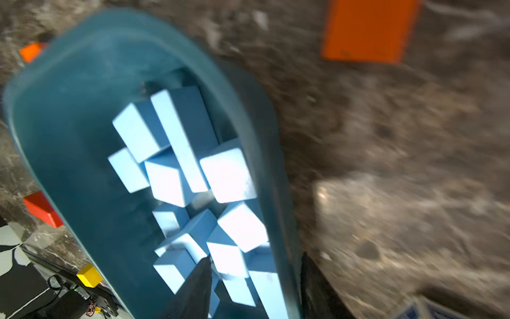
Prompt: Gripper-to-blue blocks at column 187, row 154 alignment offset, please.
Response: 3.9 centimetres to the left, 4.5 centimetres up

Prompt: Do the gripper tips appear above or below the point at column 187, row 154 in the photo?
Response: Below

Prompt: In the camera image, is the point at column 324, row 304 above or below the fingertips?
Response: Below

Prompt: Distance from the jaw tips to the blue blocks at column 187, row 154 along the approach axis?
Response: About 3.3 centimetres

